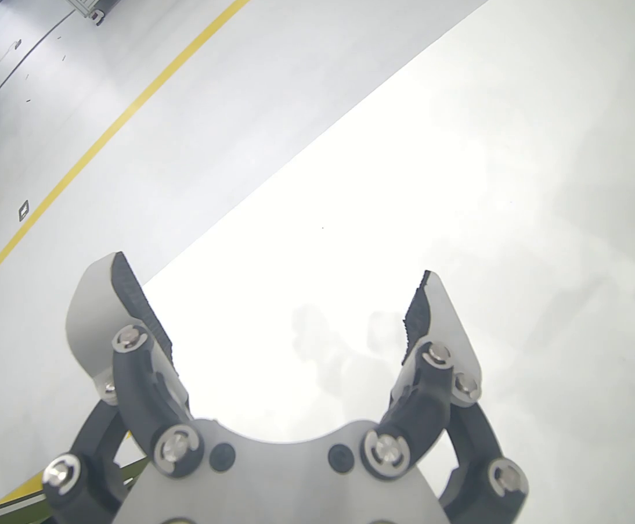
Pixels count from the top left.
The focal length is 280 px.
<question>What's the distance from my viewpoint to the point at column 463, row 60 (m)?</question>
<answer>It's 0.287 metres away.</answer>
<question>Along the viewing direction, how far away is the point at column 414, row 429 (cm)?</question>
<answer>Approximately 6.7 centimetres.</answer>
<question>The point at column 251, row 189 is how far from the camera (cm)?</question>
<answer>About 107.4 centimetres from the camera.</answer>
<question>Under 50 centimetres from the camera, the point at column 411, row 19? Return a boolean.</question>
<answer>false</answer>
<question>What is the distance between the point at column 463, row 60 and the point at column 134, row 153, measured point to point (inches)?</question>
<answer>~60.4 inches</answer>
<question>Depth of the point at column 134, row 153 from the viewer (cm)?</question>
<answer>Somewhere near 131.1 centimetres.</answer>
